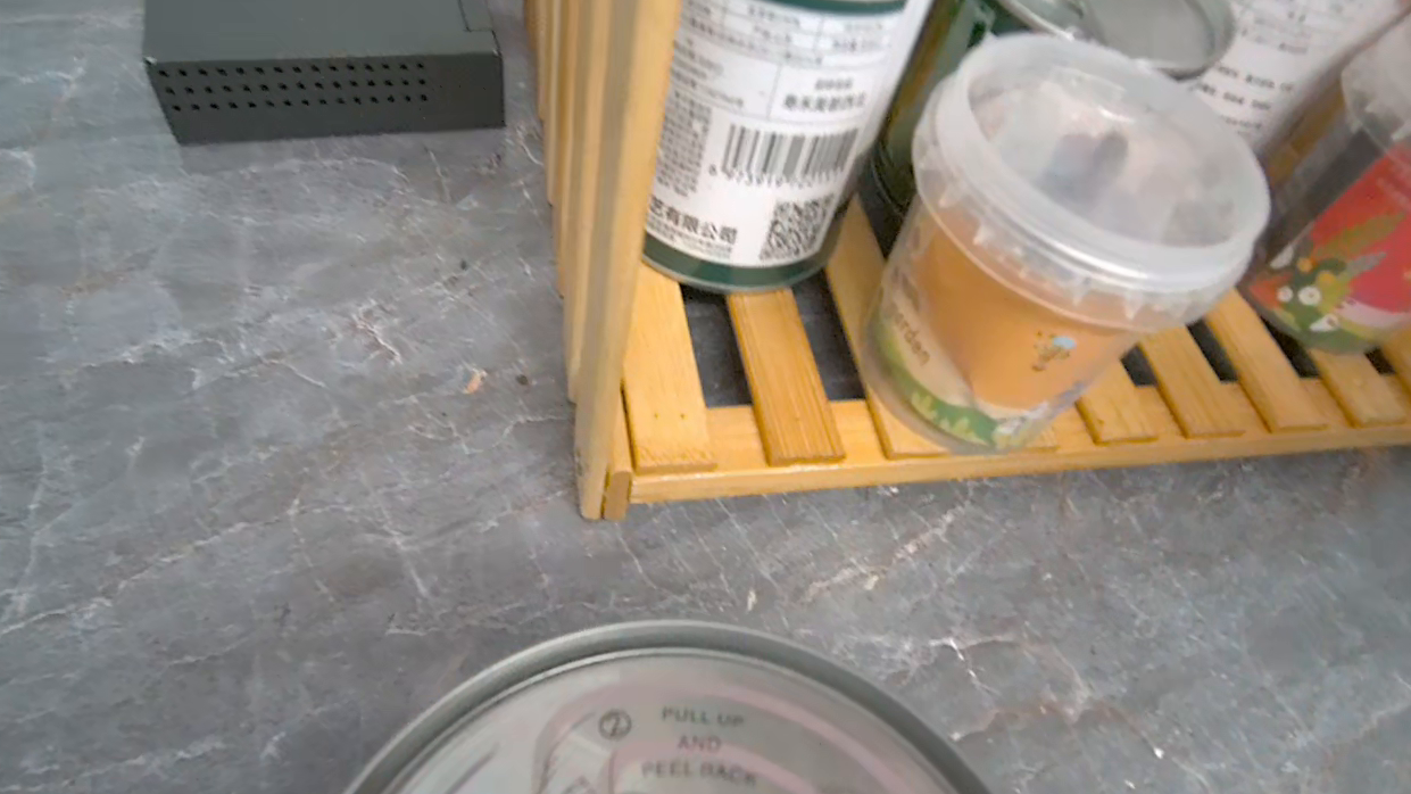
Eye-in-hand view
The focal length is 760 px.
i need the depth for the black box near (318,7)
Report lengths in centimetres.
23.1 centimetres.
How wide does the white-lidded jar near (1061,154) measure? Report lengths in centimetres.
5.7 centimetres.
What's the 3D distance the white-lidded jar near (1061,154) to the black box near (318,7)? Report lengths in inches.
8.4 inches.
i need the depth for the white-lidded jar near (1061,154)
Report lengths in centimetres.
15.5 centimetres.
